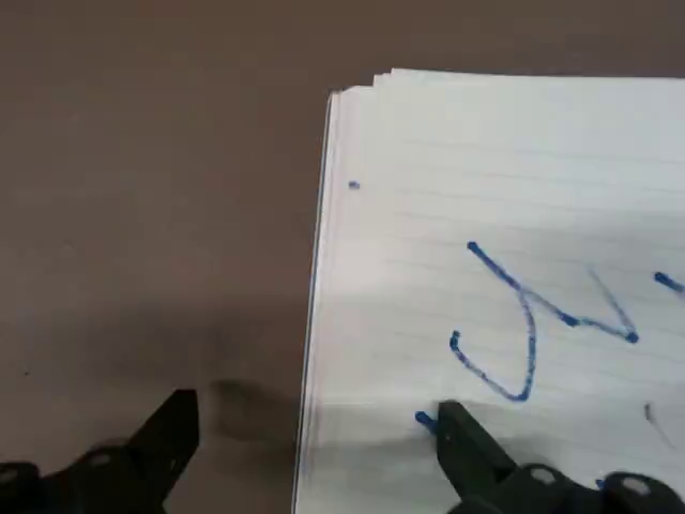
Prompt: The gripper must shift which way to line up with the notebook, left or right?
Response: right

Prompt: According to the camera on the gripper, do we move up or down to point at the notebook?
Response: up

